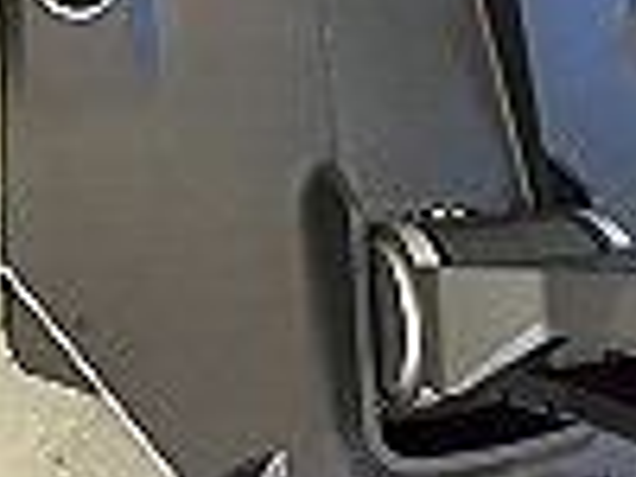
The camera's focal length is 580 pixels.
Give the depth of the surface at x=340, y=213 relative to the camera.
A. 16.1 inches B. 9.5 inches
A
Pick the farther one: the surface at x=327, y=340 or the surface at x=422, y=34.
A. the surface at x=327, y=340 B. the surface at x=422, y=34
B
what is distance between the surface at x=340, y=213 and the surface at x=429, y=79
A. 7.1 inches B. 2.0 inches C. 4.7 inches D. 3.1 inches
A
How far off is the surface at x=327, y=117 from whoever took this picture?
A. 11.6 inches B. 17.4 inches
B
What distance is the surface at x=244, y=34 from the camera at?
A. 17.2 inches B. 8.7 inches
A
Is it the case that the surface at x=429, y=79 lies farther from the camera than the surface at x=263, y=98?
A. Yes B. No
A
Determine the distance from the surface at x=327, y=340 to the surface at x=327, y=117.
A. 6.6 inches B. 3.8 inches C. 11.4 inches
A
